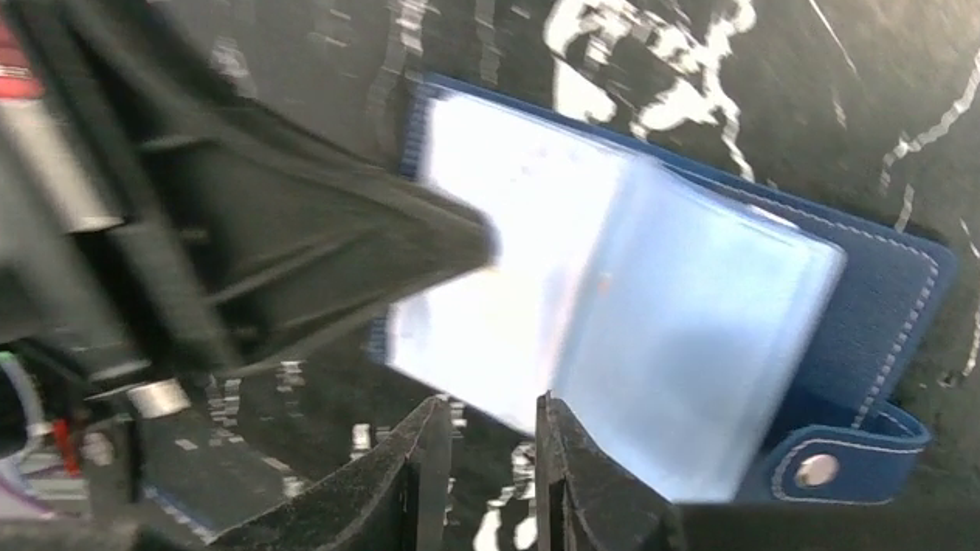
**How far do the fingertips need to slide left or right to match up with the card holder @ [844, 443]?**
Right by 3.4 in

